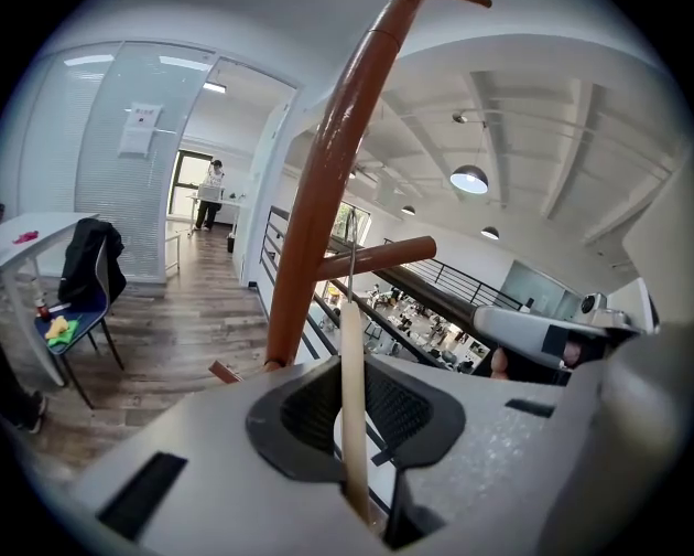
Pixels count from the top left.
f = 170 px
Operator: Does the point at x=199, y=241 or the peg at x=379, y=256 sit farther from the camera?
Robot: Of the point at x=199, y=241 and the peg at x=379, y=256, the camera is farther from the point at x=199, y=241.
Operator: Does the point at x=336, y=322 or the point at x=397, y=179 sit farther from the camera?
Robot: Of the point at x=336, y=322 and the point at x=397, y=179, the camera is farther from the point at x=397, y=179.
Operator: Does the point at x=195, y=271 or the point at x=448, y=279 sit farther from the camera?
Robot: Of the point at x=195, y=271 and the point at x=448, y=279, the camera is farther from the point at x=448, y=279.
